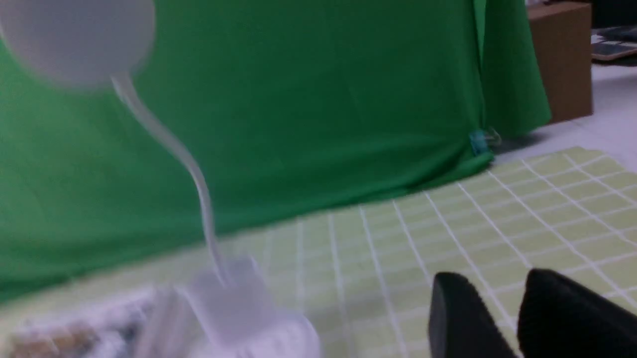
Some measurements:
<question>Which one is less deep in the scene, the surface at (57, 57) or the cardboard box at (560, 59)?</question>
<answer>the surface at (57, 57)</answer>
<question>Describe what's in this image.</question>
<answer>A blurry white object with a rounded head on a thin curved neck and a blocky base stands on a pale green surface with a grid of lines, with green fabric behind it, a brown box at the upper right and dark gripper tips at the lower right.</answer>
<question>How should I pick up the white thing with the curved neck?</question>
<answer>Grip it by the blocky base rather than the thin neck, which could bend or let it tip.</answer>
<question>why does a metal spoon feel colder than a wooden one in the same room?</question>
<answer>Metal conducts heat away from your hand faster than wood does, even though both are at the same temperature.</answer>
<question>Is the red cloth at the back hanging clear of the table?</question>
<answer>The cloth at the back is green, not red, and its lower edge reaches down to the surface.</answer>
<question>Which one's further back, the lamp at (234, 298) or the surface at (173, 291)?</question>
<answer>the surface at (173, 291)</answer>
